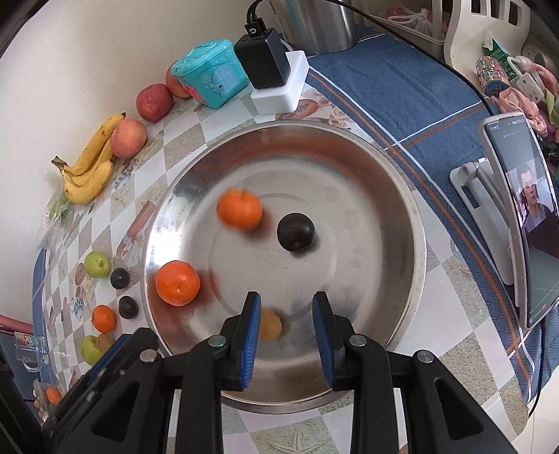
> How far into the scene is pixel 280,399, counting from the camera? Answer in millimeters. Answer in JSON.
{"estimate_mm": 114}
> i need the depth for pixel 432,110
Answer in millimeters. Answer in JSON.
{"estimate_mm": 184}
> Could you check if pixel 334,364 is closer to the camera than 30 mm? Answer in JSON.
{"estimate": false}
